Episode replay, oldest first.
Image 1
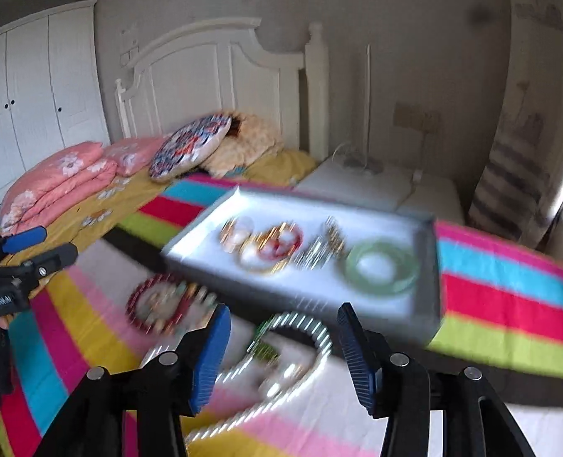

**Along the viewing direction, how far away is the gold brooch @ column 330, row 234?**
31.7 centimeters

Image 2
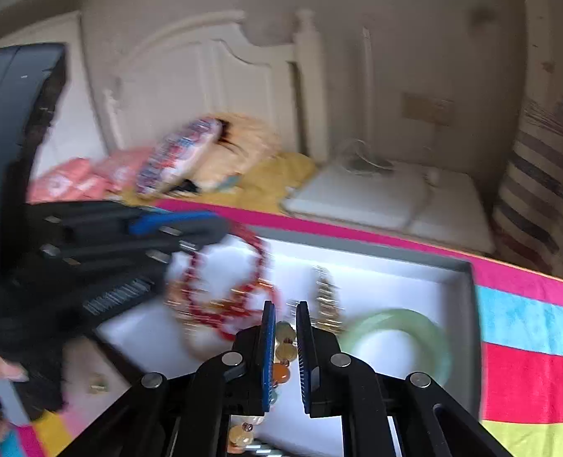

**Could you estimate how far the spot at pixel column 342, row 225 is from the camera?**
61.1 centimeters

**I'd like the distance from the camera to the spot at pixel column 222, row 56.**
86.4 centimeters

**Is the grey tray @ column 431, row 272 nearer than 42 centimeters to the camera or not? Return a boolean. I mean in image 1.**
true

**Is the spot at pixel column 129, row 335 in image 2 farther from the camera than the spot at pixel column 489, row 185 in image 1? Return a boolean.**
false

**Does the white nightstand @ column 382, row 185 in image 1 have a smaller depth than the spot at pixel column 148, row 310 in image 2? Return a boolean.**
false

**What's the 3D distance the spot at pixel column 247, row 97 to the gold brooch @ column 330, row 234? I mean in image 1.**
97.7 centimeters

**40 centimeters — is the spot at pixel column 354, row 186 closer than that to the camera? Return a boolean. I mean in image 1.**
false

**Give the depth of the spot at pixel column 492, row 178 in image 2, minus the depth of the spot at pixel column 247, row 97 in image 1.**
-39.8 centimeters

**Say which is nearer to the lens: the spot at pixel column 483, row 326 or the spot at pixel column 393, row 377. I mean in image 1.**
the spot at pixel column 393, row 377

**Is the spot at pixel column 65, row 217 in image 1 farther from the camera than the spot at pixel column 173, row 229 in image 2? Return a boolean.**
true

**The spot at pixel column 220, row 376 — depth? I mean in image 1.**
17.9 centimeters

